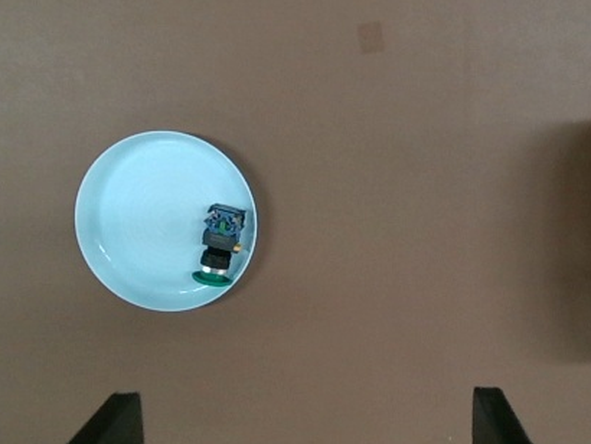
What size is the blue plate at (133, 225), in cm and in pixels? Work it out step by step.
Actual span ≈ 18.6 cm
Opposite edges: (74, 222), (257, 222)
Span in the image = 257 - 74 = 183 px
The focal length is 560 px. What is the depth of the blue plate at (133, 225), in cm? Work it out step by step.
Distance = focal length × actual span / span in the image = 560 × 18.6 / 183 = 56.9 cm
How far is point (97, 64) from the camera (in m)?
0.558
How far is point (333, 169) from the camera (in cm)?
56.8
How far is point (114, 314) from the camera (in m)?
0.590
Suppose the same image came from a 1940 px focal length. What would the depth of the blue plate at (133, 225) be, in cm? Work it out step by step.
Distance = focal length × actual span / span in the image = 1940 × 18.6 / 183 = 197.2 cm
